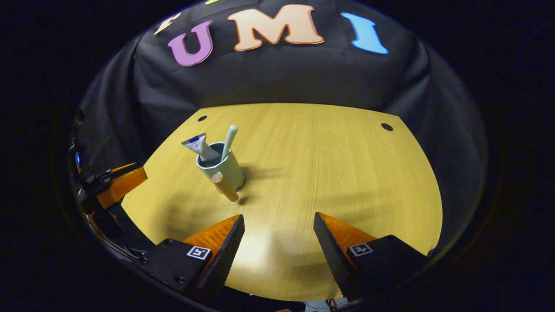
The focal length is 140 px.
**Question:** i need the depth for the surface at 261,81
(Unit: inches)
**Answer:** Its depth is about 21.7 inches.

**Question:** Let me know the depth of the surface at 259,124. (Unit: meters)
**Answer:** About 0.510 meters from the camera.

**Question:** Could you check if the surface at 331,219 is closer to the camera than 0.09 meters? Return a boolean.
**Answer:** false

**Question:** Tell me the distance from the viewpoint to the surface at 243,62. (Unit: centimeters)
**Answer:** Maybe 47.0 centimeters.

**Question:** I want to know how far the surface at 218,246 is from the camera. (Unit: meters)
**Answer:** I'd estimate 0.078 meters.

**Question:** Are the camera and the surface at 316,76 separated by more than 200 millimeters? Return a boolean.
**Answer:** true

